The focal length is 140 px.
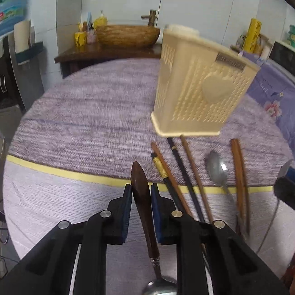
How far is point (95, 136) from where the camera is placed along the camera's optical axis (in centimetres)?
20.3

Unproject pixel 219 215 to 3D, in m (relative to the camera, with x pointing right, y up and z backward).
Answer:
(0.097, -0.089, -0.151)

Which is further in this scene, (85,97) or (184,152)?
(85,97)

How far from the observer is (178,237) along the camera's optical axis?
0.209 ft

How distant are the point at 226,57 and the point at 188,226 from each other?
0.174 metres

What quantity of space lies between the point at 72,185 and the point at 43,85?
93.6 centimetres

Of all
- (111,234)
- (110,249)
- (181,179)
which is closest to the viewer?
(111,234)

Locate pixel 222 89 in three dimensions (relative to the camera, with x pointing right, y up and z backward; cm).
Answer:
(10.4, 8.0, -16.0)

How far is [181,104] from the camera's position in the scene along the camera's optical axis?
179 mm

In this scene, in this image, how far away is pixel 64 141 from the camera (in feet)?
0.619

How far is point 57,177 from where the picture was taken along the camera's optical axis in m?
0.153

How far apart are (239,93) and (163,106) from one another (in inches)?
4.84

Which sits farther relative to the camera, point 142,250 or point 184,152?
point 184,152

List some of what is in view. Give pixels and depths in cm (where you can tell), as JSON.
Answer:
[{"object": "microwave", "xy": [288, 59]}, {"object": "spoon", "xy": [141, 193], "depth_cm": 11.5}]

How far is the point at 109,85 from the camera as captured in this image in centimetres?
30.6

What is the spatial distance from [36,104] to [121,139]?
0.235m

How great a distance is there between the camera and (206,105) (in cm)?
18.3

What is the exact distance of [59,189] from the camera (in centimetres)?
14.3
